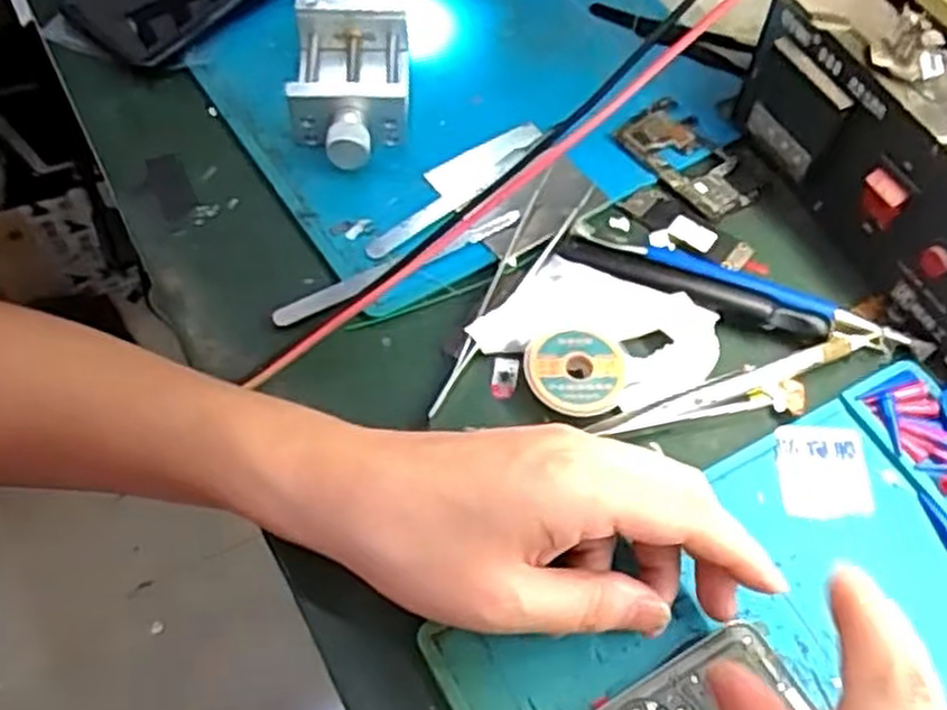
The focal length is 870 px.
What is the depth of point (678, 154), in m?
0.436
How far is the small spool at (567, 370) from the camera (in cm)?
36.9
